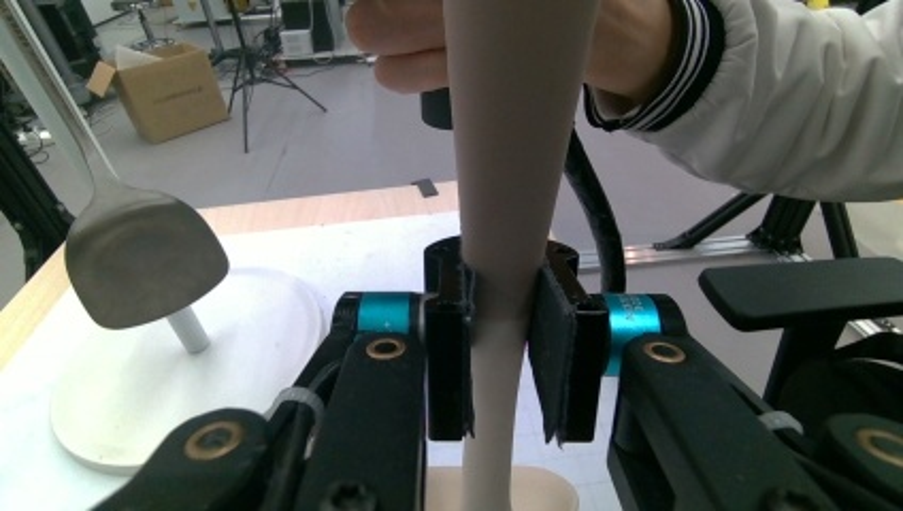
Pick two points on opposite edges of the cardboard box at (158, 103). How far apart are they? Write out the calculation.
Real size ≈ 34.7 cm
Endpoints: (146, 65), (170, 137)
Size in pixels = √((170 - 146)² + (137 - 65)²) = 76 px
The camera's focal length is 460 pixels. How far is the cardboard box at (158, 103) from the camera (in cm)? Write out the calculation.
Depth = focal length · real size / size in pixels = 460 · 34.7 / 76 = 210.0 cm
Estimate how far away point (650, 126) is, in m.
0.27
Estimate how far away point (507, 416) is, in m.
0.14
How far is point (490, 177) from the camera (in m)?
0.07
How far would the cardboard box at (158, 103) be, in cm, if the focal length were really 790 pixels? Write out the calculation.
Depth = focal length · real size / size in pixels = 790 · 34.7 / 76 = 360.7 cm
